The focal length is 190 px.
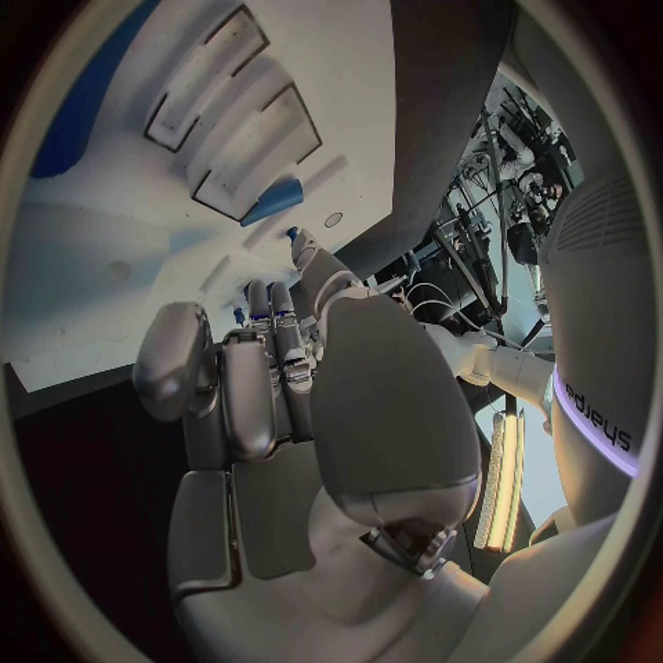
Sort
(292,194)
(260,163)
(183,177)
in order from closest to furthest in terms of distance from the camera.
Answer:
(183,177), (260,163), (292,194)

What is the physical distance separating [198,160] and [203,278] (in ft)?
0.376

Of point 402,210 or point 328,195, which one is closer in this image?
point 328,195

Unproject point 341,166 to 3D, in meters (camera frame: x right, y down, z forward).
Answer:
(0.012, -0.112, 0.134)

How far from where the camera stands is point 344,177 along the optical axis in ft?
0.480

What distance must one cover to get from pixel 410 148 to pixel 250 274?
0.215 metres

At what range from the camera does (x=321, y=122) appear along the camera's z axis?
92mm

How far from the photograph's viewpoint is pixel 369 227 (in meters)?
0.279

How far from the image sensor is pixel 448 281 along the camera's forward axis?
125.1 cm

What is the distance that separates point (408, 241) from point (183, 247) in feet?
1.789

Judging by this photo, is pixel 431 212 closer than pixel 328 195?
No

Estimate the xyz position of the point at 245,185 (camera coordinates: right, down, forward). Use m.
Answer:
(-0.056, -0.079, 0.104)

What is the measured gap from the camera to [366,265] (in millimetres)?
508

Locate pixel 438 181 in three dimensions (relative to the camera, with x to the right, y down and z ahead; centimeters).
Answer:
(18.8, -20.2, 24.2)

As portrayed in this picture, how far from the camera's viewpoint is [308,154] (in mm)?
90

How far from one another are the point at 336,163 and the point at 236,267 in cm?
12.7

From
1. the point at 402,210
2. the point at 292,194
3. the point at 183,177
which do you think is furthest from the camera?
the point at 402,210

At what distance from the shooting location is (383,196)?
0.217 meters

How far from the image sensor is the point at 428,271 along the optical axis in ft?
4.286

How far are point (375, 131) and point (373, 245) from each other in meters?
0.272

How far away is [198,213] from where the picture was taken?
10.3cm

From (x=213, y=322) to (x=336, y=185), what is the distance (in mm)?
236

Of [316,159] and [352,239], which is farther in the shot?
[352,239]
